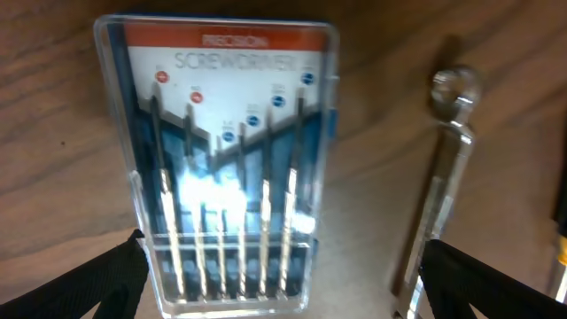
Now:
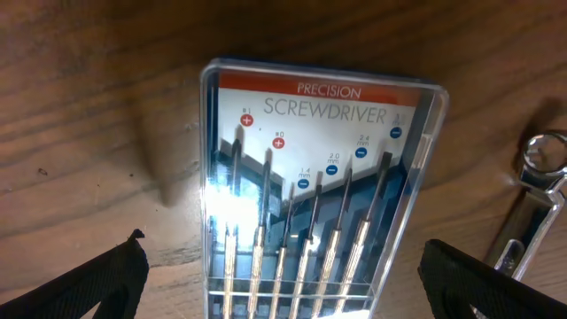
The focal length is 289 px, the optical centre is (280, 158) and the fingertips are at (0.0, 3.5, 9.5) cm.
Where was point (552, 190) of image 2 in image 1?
[459, 122]
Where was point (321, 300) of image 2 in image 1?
[266, 250]
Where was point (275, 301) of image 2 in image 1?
[221, 253]
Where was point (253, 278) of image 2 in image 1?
[196, 233]
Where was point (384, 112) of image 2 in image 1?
[291, 59]
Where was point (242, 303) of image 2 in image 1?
[190, 259]
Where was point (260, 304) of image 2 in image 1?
[208, 259]
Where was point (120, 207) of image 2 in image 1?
[58, 176]
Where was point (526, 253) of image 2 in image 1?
[449, 189]
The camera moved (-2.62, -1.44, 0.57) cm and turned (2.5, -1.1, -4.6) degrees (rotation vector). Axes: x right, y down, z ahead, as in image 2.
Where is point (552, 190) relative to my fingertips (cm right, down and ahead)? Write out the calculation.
In image 1: (459, 122)
Lens distortion: small
Without the rotation = (459, 122) rotated by (-2.5, 1.1, 4.6) degrees = (468, 149)
Disparity in x = 468 − 552 = -84 px
Pixels from centre = 468 − 280 = 188 px
Depth = (focal length × move right − pixels from centre × move ahead) ÷ disparity = (289 × (-2.62) − 188 × 0.57) ÷ (-84) = (-757.18 − 107.16) ÷ (-84) = -864.34 ÷ (-84) = 10.3 cm
Right of the camera = (x − centre x) × depth ÷ focal length = (552 − 280) × 10.3 ÷ 289 = 9.7 cm
Down from the camera = (y − centre y) × depth ÷ focal length = (190 − 158) × 10.3 ÷ 289 = 1.1 cm
Offset = (right, down, depth) − fingertips = (9.7, 1.1, 10.3) − (0.0, 3.5, 9.5) = (9.7, -2.4, 0.8) cm
Would closing now pinch that exact spot? no
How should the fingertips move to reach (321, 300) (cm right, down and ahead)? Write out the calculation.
In image 1: (266, 250)
Lens distortion: small
Without the rotation = (266, 250) rotated by (-2.5, 1.1, 4.6) degrees = (263, 263)
Disparity in x = 263 − 321 = -58 px
Pixels from centre = 263 − 280 = -17 px
Depth = (focal length × move right − pixels from centre × move ahead) ÷ disparity = (289 × (-2.62) − (-17) × 0.57) ÷ (-58) = (-757.18 − (-9.69)) ÷ (-58) = -747.49 ÷ (-58) = 12.9 cm
Right of the camera = (x − centre x) × depth ÷ focal length = (321 − 280) × 12.9 ÷ 289 = 1.8 cm
Down from the camera = (y − centre y) × depth ÷ focal length = (300 − 158) × 12.9 ÷ 289 = 6.3 cm
Offset = (right, down, depth) − fingertips = (1.8, 6.3, 12.9) − (0.0, 3.5, 9.5) = (1.8, 2.8, 3.4) cm
Would closing now pinch that exact spot? no
